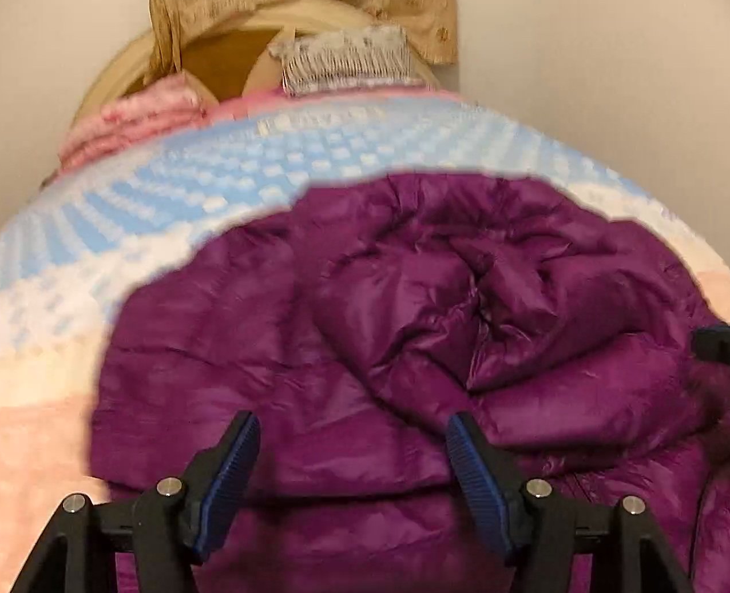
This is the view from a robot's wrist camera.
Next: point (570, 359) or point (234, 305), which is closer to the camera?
point (570, 359)

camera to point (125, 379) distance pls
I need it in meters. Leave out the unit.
0.160

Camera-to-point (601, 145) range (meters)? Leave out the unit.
1.302

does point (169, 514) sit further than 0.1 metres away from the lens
no

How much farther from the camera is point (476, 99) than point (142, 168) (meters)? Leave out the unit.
0.982

